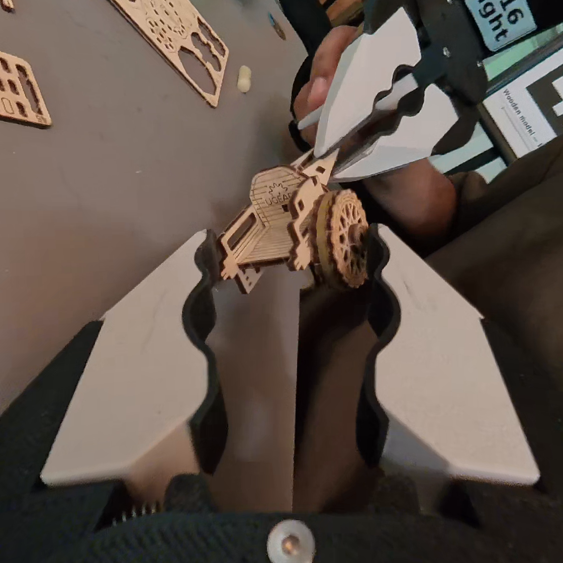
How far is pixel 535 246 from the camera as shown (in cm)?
28.6

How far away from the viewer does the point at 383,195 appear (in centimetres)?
38.9

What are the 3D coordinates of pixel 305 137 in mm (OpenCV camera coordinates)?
(18, -99, 273)

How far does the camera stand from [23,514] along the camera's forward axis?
0.060m

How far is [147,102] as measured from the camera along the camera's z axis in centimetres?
20.9

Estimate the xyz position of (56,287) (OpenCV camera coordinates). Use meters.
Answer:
(-0.071, 0.001, 0.132)

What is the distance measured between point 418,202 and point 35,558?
0.400 meters

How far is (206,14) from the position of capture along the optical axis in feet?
1.035

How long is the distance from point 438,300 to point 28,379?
111mm

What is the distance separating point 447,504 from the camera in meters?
0.065

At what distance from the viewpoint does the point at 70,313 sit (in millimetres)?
132

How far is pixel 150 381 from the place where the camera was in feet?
0.258

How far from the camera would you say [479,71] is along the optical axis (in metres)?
0.231

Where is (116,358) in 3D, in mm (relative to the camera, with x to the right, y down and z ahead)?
(-33, 15, 84)
